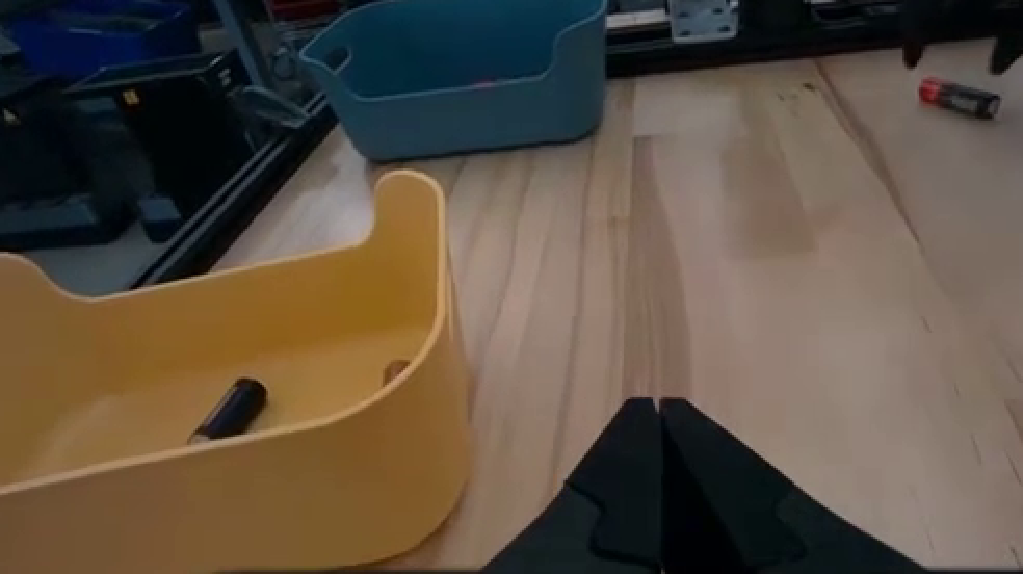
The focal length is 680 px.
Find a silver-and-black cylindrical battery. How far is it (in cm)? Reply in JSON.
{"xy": [242, 404], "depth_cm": 27.5}
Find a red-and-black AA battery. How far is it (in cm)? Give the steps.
Pixel: (976, 102)
Edge pixels: (919, 88), (997, 108)
Apparent size = √((997 - 919)² + (108 - 88)²) = 81 px
True size ≈ 5.1 cm
Distance from the camera = focal length · true size / apparent size = 680 · 5.1 / 81 = 42.8 cm
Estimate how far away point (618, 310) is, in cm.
31.2
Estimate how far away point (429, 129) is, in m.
0.450
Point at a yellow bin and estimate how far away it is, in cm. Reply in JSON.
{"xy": [84, 512], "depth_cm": 17.6}
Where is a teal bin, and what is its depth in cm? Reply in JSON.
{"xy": [454, 71], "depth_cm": 54.6}
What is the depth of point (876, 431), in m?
0.239
